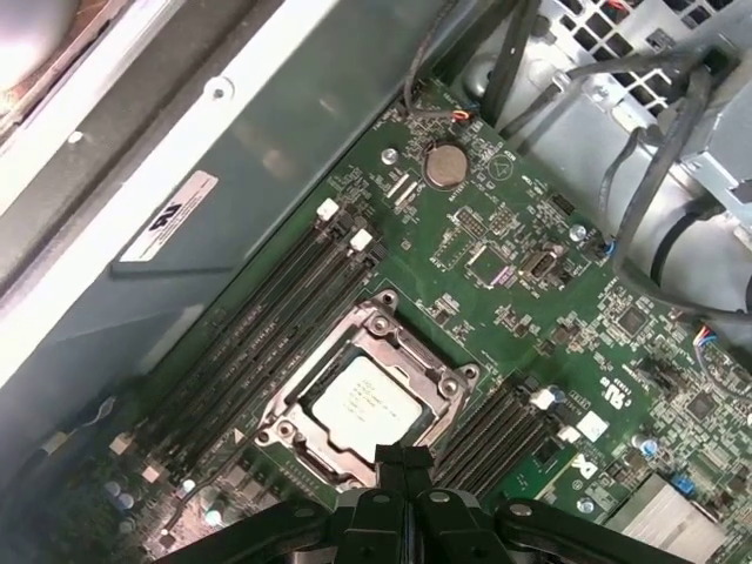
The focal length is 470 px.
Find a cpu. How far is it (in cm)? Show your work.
Position in the image: (357, 405)
Edge pixels: (336, 445), (393, 380)
Size in pixels = sqrt((393 - 336)^2 + (445 - 380)^2) = 86 px
Actual size ≈ 4.3 cm
Depth = focal length * actual size / size in pixels = 470 * 4.3 / 86 = 23.5 cm
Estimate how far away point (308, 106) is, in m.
0.14
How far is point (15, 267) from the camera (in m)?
0.08
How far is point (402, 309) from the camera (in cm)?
23.6
